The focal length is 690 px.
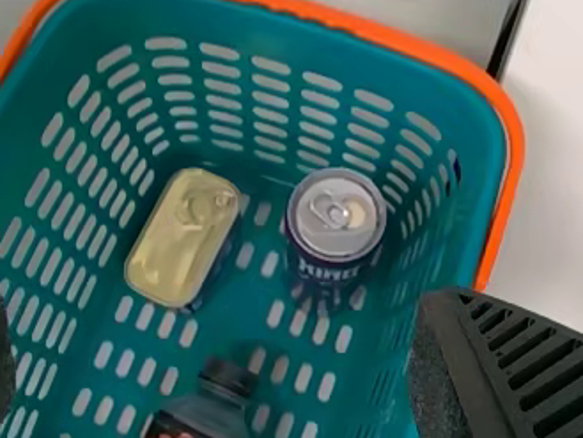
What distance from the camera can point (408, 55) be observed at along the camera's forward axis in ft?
1.254

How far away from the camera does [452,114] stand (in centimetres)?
38.9

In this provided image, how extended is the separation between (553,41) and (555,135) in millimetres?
64

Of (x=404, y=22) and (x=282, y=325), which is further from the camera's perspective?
(x=404, y=22)

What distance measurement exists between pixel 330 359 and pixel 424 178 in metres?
0.152

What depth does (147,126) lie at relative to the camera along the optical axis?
0.499 metres

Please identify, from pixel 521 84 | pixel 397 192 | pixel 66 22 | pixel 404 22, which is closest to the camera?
pixel 66 22

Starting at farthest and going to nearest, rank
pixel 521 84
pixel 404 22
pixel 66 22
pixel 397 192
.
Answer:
pixel 404 22 > pixel 397 192 > pixel 521 84 > pixel 66 22

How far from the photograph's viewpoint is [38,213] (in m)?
0.411

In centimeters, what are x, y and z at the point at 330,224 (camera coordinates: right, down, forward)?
(2.1, 0.3, 38.2)

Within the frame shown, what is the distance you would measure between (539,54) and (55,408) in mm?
405

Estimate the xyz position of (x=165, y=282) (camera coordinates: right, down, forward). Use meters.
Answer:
(-0.087, 0.044, 0.475)

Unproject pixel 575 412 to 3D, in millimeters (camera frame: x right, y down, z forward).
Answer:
(36, 25, 89)

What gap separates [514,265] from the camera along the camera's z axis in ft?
1.280

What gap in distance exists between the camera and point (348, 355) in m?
0.509

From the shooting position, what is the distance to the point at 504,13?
0.603 meters

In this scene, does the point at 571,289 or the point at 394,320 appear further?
the point at 394,320

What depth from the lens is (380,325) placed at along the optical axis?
0.471 meters

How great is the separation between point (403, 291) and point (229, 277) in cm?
15.1

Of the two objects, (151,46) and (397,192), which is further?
(397,192)

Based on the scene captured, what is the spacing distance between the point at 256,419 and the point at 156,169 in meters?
0.203

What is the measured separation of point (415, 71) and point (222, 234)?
0.178 meters

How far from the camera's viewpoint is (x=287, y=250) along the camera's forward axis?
40.9 cm
